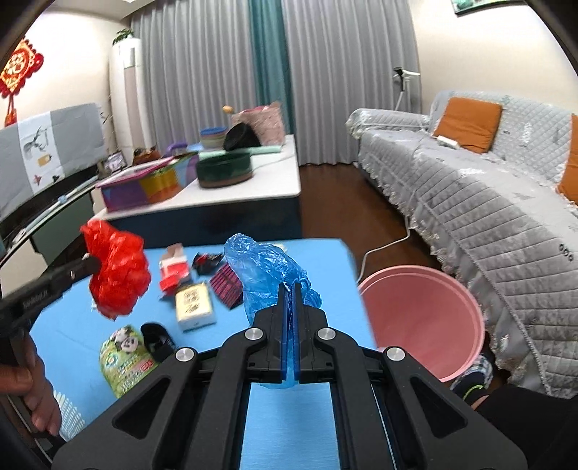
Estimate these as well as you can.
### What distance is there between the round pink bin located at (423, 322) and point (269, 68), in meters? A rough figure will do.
2.21m

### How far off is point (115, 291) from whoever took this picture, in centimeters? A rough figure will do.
15cm

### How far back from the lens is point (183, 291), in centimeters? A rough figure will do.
31cm

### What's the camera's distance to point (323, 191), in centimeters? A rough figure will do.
157cm

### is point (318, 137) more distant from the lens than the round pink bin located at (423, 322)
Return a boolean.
true

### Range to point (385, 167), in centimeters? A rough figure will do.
115cm

